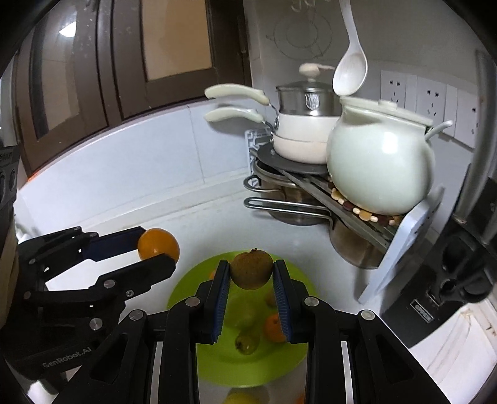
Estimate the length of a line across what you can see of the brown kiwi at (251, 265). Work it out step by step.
True size: about 2.4 cm
Opposite edges: (246, 251), (259, 288)
Size in pixels = sqrt((259 - 246)^2 + (288 - 251)^2) = 39 px
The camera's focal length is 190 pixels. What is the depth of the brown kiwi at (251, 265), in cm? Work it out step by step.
Distance = focal length * true size / size in pixels = 190 * 2.4 / 39 = 11.7 cm
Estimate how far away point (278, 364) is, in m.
0.176
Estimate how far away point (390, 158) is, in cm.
14.6
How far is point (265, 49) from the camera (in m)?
0.335
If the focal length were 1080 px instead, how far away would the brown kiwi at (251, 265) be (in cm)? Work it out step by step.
Distance = focal length * true size / size in pixels = 1080 * 2.4 / 39 = 66.5 cm
